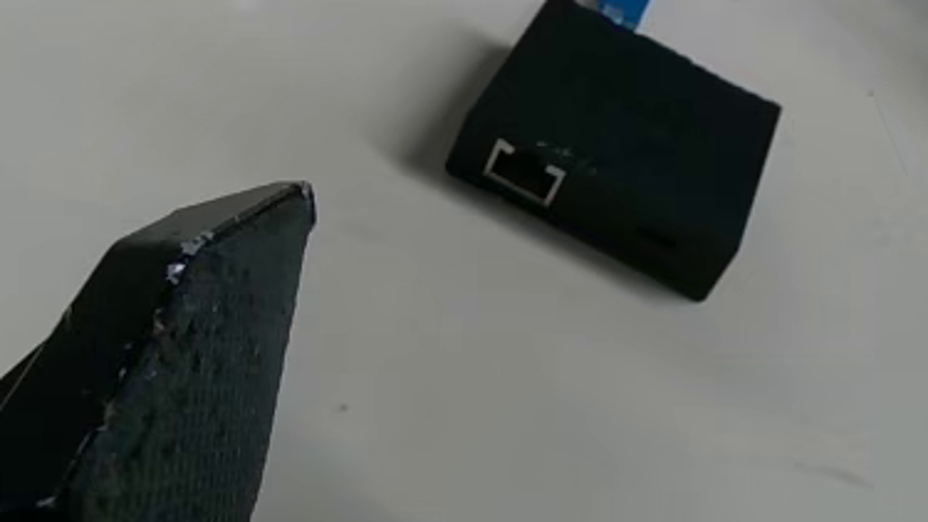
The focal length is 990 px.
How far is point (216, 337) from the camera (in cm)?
7.6
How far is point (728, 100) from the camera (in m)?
0.198
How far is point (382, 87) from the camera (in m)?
0.193
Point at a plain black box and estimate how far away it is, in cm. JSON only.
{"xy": [597, 129], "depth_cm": 18.2}
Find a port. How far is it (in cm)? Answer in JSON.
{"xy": [515, 171], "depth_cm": 17.8}
